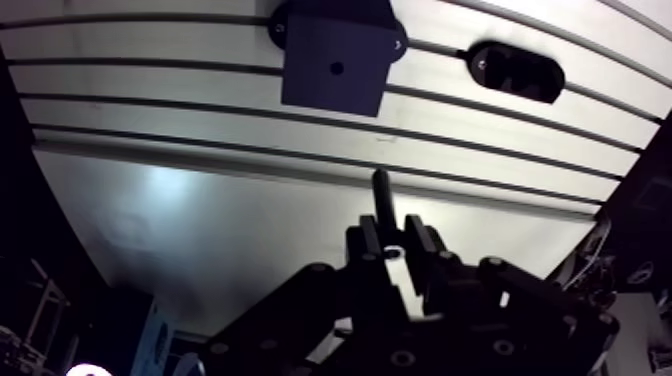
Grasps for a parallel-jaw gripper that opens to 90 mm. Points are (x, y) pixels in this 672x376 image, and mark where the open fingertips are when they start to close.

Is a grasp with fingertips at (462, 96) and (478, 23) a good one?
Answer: No

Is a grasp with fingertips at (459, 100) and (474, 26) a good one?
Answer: No

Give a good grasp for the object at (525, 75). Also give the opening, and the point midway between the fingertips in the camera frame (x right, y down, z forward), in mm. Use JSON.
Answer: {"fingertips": [[503, 98], [533, 38]], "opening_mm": 68, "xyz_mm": [178, -111, 303]}

